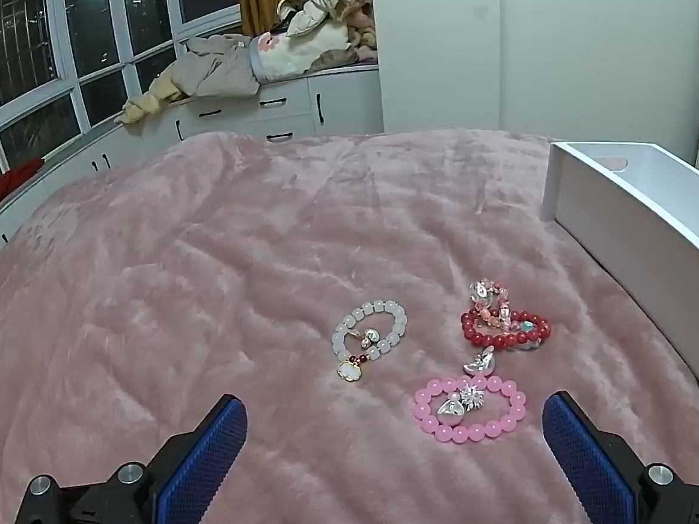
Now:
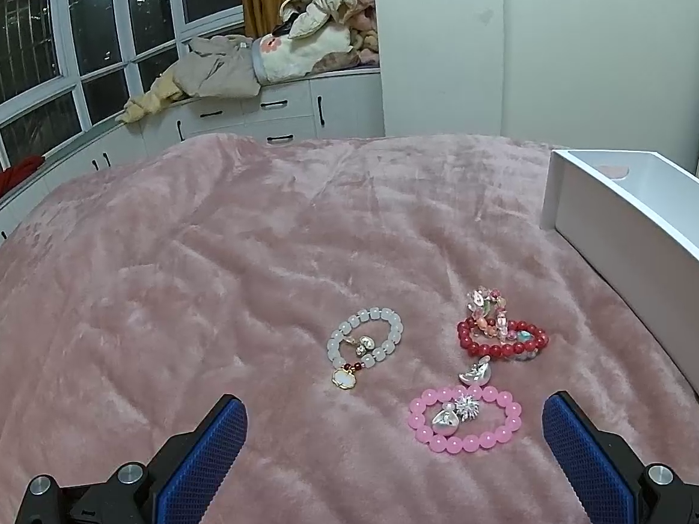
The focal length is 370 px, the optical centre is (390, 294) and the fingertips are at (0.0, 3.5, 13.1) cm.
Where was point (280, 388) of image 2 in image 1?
[285, 382]
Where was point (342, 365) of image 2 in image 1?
[347, 357]
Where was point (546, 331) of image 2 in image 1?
[548, 321]
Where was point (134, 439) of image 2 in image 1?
[141, 437]
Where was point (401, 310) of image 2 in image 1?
[404, 302]
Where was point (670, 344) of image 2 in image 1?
[671, 332]
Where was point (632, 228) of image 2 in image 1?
[632, 218]
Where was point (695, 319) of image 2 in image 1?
[694, 305]
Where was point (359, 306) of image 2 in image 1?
[363, 300]
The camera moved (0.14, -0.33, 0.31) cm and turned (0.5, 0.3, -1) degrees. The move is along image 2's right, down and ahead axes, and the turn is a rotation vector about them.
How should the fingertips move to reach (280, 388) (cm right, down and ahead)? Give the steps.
Match in image 1: (285, 382)
Lens distortion: small
Without the rotation = (285, 382) rotated by (-0.5, -0.3, 1) degrees = (281, 384)
Parallax in y = 384 − 388 = -4 px, too small to triangulate
Estimated depth ≈ 27.1 cm
Right of the camera ≈ -8.6 cm
Down from the camera ≈ 7.3 cm
Offset = (right, down, depth) − fingertips = (-8.6, 7.3, 27.1) − (0.0, 3.5, 13.1) = (-8.6, 3.8, 14.0) cm
Would closing now pinch that exact spot? no
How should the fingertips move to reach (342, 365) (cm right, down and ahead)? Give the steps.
Match in image 1: (347, 357)
Lens distortion: small
Without the rotation = (347, 357) rotated by (-0.5, -0.3, 1) degrees = (344, 360)
Parallax in y = 360 − 365 = -5 px, too small to triangulate
Estimated depth ≈ 28.9 cm
Right of the camera ≈ -3.8 cm
Down from the camera ≈ 5.7 cm
Offset = (right, down, depth) − fingertips = (-3.8, 5.7, 28.9) − (0.0, 3.5, 13.1) = (-3.8, 2.2, 15.8) cm
Would closing now pinch that exact spot? no
